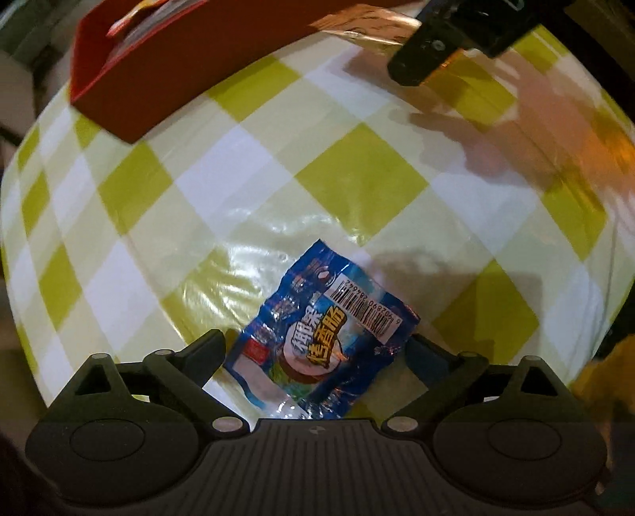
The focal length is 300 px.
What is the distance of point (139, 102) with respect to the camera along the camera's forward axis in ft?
0.495

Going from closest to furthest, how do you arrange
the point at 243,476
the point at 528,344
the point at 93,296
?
the point at 243,476, the point at 528,344, the point at 93,296

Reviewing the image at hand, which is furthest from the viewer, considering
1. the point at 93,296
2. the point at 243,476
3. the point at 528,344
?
the point at 93,296

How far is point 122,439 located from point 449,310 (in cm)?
14.2

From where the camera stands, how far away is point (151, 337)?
5.87 inches

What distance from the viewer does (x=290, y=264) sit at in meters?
0.147

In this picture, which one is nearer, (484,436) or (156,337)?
(484,436)

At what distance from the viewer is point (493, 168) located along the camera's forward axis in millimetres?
144

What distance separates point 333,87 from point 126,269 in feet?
0.561

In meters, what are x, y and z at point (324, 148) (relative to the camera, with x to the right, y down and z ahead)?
(0.004, -0.066, 0.154)

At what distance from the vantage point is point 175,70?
0.476 feet

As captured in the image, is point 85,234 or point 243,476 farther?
point 85,234

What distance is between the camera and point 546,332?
0.128 m

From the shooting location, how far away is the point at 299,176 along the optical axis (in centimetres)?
15.3

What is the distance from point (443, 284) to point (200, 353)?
11.7cm

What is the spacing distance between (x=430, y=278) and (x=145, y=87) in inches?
8.23

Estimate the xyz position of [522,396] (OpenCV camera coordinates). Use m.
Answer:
(0.055, 0.034, 0.060)

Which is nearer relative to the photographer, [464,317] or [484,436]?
[484,436]

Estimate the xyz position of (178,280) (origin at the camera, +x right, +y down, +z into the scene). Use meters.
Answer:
(-0.077, 0.006, 0.152)

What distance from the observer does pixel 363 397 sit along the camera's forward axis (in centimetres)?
13.5

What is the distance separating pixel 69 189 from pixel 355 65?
237 millimetres

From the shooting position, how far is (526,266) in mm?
135

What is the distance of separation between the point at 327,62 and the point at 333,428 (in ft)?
0.658
